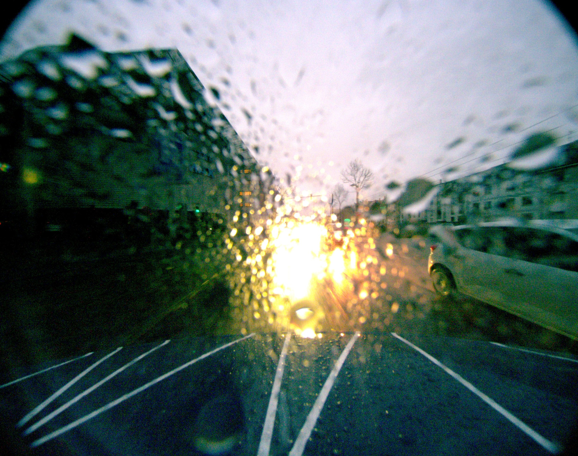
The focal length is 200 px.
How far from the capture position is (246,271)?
307 inches

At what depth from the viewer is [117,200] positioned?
2506 cm

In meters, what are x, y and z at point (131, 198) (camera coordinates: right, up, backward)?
(-20.03, 3.98, -25.70)

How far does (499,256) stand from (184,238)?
77.2 feet

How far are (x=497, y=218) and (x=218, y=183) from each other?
182 ft

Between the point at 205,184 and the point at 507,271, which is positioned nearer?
the point at 507,271

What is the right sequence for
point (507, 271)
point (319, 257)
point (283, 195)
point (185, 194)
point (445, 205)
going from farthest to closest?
point (445, 205) → point (185, 194) → point (283, 195) → point (319, 257) → point (507, 271)

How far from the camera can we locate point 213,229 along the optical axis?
30.0 meters

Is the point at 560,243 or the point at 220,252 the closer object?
the point at 560,243

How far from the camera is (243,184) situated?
52667mm

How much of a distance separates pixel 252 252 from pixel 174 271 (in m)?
6.21

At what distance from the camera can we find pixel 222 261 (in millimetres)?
9902

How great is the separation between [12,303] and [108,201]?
27328 mm

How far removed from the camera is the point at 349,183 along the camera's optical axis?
26.7 meters

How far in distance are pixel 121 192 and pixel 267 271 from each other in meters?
27.5

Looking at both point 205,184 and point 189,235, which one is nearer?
point 189,235

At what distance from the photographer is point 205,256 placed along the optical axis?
10.9 metres

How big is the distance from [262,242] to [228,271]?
38.6 ft

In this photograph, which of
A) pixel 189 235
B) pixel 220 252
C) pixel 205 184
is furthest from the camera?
pixel 205 184

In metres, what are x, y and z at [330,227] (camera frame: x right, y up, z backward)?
(3.30, 0.24, -16.73)

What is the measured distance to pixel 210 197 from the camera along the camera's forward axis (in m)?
34.0

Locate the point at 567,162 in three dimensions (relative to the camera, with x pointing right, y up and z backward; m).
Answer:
(41.04, 10.01, -30.05)

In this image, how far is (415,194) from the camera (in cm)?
7254
